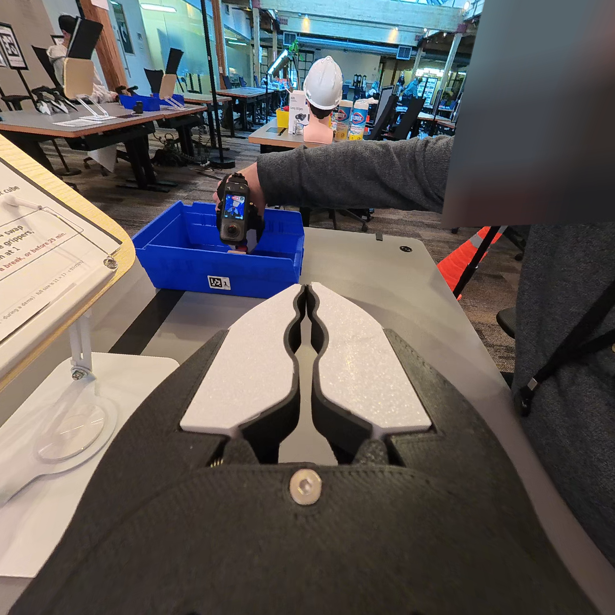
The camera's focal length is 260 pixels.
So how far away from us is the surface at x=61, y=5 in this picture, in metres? Along the camera's viewing axis, the surface at x=61, y=5 is 4.288 m out.
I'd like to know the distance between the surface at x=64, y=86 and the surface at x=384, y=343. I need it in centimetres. The Euclidean distance from the surface at x=64, y=86 to the surface at x=384, y=343 measures 277.2 cm.
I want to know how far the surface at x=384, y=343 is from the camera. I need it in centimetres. The estimated depth of the surface at x=384, y=343 from the camera is 8.8 cm.
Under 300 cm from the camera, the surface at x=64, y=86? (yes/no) yes
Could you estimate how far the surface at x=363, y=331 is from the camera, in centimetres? In camera coordinates, the surface at x=363, y=331 has a depth of 9.3 cm.
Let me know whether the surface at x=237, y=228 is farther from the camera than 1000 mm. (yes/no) no
